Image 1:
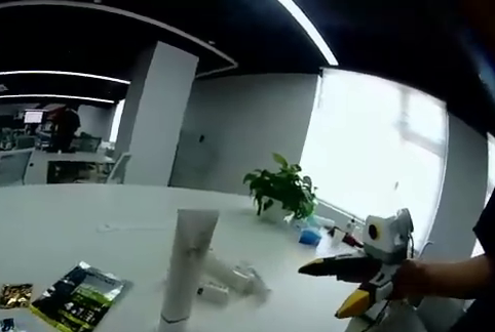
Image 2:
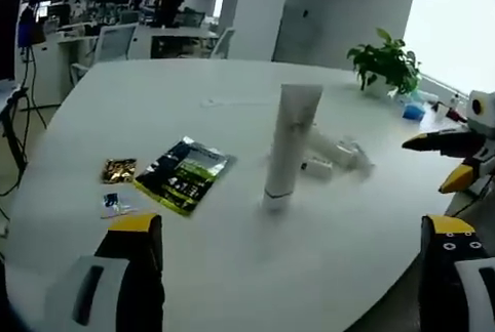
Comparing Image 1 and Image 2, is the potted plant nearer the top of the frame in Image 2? yes
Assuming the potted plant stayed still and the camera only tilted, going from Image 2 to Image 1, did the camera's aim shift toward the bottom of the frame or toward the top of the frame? toward the top of the frame
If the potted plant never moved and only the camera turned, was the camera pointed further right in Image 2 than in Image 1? no
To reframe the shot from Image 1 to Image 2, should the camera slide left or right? left
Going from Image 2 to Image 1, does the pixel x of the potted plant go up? no
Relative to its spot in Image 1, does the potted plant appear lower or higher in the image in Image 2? higher
